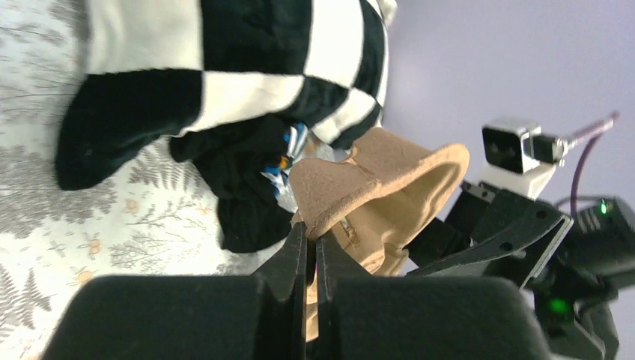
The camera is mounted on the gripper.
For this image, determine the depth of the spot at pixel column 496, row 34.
Around 69.8 centimetres
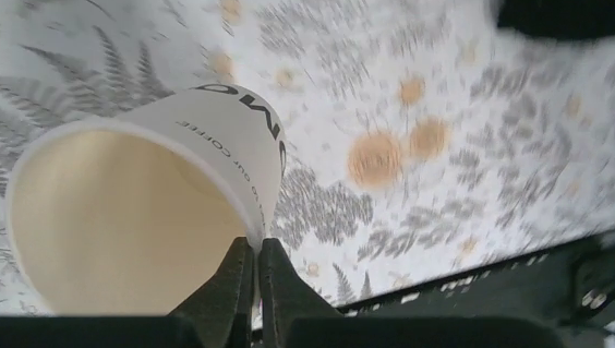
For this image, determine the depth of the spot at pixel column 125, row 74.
Around 28.2 centimetres
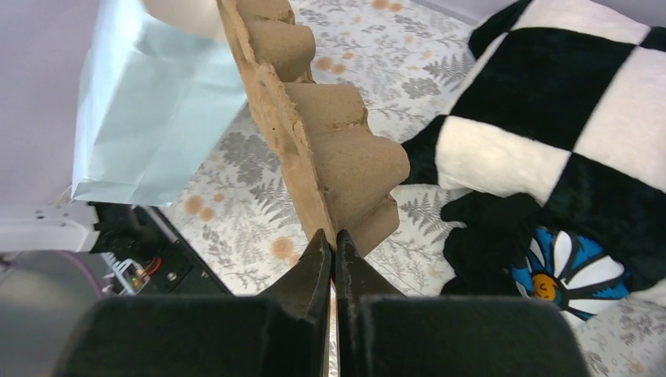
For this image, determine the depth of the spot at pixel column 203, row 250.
Around 62.9 centimetres
